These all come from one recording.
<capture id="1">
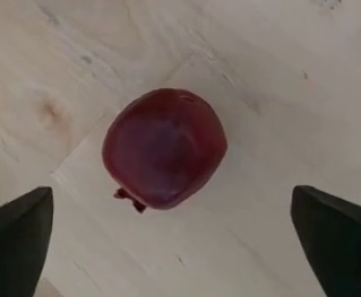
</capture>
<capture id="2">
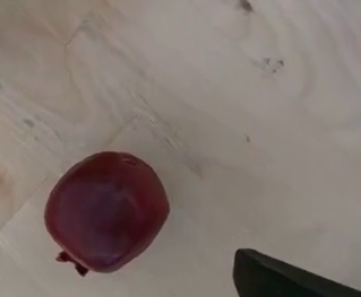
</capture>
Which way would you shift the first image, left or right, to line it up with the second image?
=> left
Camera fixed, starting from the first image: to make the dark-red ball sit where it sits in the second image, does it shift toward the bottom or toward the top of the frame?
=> toward the bottom
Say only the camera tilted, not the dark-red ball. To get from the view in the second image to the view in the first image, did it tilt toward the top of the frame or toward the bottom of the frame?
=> toward the bottom of the frame
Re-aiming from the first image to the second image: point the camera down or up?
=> up
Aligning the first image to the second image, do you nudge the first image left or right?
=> left
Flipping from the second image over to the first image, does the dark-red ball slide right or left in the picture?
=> right
